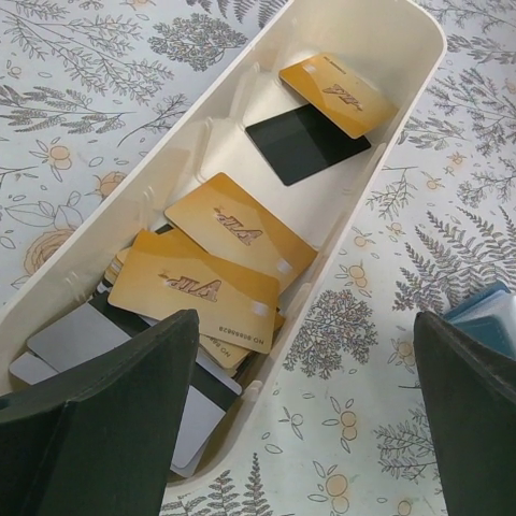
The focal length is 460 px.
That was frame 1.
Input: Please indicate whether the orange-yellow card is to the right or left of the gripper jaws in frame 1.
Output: Right.
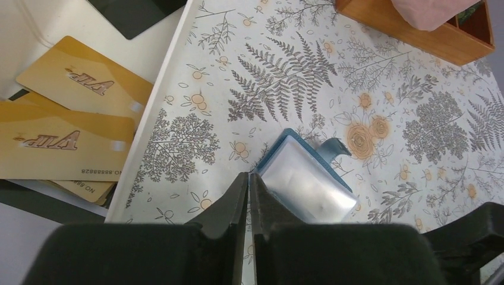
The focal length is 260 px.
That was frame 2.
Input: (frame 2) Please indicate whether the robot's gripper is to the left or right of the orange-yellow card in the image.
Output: Right.
